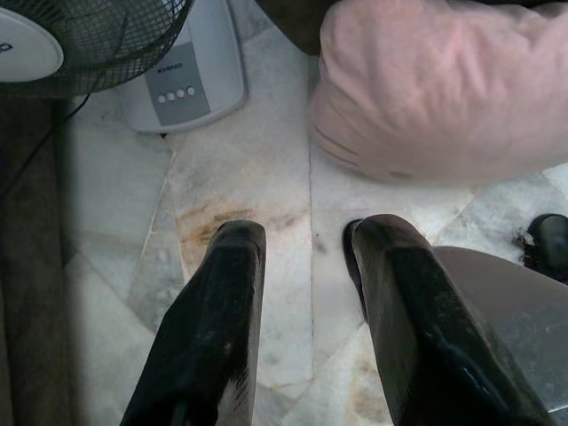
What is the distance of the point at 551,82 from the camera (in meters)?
0.31

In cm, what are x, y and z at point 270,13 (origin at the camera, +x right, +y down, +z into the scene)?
(-2.0, -24.4, 44.2)

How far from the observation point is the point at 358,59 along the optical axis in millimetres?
324

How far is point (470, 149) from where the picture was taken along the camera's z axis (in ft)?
1.24

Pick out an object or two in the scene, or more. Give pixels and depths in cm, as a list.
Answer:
- floor (258,187): 65.8 cm

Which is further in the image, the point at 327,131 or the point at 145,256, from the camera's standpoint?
the point at 145,256

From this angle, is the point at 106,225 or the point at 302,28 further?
the point at 106,225

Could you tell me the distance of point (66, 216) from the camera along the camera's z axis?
2.374 ft

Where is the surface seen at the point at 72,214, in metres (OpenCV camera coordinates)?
(-0.432, 0.005, 0.722)

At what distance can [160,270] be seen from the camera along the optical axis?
69.3 cm

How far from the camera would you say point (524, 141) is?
0.36 meters

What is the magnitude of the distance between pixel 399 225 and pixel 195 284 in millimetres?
54

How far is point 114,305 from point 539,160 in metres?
0.74

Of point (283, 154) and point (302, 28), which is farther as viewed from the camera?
point (283, 154)

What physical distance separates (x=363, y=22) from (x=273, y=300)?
1.595 feet

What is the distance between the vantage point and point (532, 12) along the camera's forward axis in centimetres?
30.2

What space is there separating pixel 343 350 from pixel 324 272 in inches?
5.62

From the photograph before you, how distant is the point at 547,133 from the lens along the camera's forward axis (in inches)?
13.85
